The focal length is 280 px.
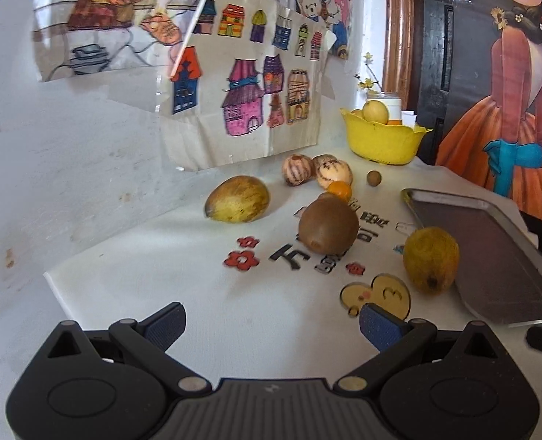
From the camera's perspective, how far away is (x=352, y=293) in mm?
213

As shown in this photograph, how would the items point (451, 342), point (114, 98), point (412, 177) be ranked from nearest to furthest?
point (451, 342) → point (114, 98) → point (412, 177)

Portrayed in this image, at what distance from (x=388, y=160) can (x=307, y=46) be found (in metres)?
0.29

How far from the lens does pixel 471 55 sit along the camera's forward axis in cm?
57.5

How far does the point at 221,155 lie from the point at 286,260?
0.17 metres

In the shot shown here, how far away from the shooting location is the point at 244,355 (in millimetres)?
157

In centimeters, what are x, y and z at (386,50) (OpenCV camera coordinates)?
(29.9, -45.3, 56.9)

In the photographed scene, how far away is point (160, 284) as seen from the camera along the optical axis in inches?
8.19

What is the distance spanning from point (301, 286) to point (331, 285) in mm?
26

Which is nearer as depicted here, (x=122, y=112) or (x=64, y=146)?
(x=64, y=146)

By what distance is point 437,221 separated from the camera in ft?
1.12

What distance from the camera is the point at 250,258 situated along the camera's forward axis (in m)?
0.25

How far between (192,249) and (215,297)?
6.9 centimetres

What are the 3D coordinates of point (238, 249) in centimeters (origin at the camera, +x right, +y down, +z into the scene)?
(-3.2, 2.8, 26.0)

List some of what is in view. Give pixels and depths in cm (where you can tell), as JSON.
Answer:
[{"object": "yellow plastic bowl", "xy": [382, 142], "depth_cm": 51.7}, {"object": "small orange citrus", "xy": [340, 190]}, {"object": "pale yellow round fruit", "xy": [375, 112], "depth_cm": 48.1}, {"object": "brown fuzzy kiwi", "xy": [329, 225], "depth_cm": 24.0}]

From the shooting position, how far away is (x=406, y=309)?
0.645 ft

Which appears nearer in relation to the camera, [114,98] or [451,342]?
[451,342]

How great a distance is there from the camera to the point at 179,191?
0.33 meters
